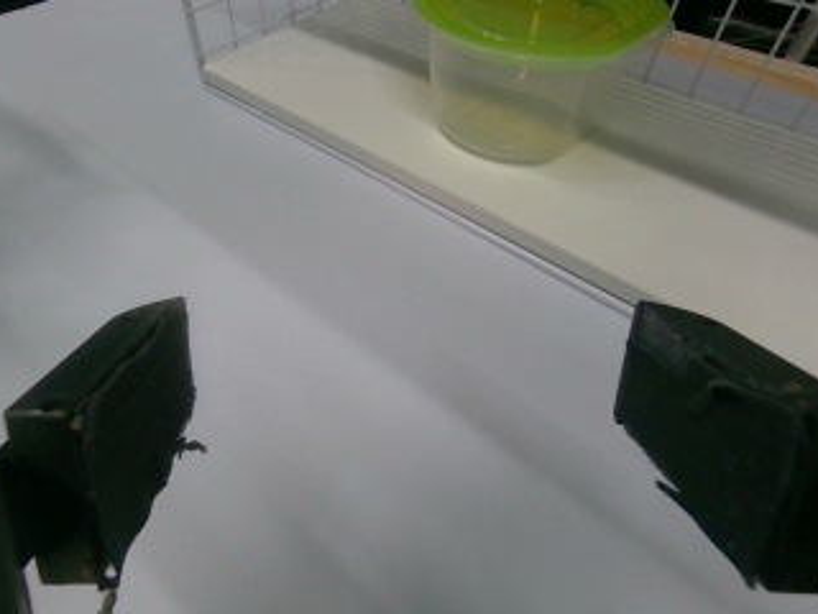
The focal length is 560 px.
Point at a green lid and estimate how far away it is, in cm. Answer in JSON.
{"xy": [555, 29], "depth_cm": 22.7}
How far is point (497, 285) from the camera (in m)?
0.235
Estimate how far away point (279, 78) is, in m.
0.328
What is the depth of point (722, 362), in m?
0.072
